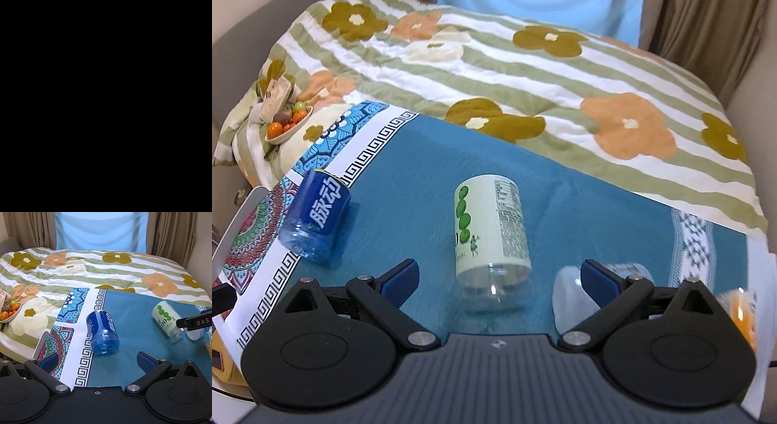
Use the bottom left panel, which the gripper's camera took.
<question>What's the straight distance from the blue cup seen at <102, 332> over to the blue mat seen at <132, 313>? Roughly is fine.</question>
<answer>Approximately 15cm.</answer>
<question>Say the depth of the quilt seen at <83, 274>. Roughly is fine.</question>
<answer>Approximately 83cm.</answer>
<question>Which has more distance from the camera: the fruit bowl seen at <10, 313> or the blue mat seen at <132, 313>?</question>
<answer>The fruit bowl.</answer>
<question>Between the blue cup seen at <102, 332> and point <153, 277>, which is nearer the lens?</question>
<answer>The blue cup seen at <102, 332>.</answer>
<question>Of point <150, 406> and point <44, 352>, which has the smaller depth?</question>
<answer>Point <150, 406>.</answer>
<question>What's the camera's distance to point <129, 285>? Roughly is fine.</question>
<answer>Approximately 75cm.</answer>
